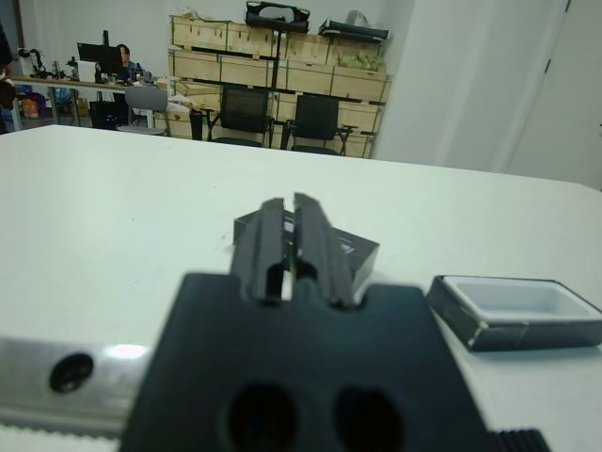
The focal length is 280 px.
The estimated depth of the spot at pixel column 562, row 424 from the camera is 121 millimetres.
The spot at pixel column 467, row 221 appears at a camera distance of 366 millimetres.
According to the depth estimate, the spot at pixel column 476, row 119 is 2366 millimetres from the camera.
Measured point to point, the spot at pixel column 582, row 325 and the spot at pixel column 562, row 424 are 68 millimetres apart.
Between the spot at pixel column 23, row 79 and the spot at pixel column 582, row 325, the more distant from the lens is the spot at pixel column 23, row 79.
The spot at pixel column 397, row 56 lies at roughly 2302 millimetres from the camera.
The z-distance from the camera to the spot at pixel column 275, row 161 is 555 millimetres.
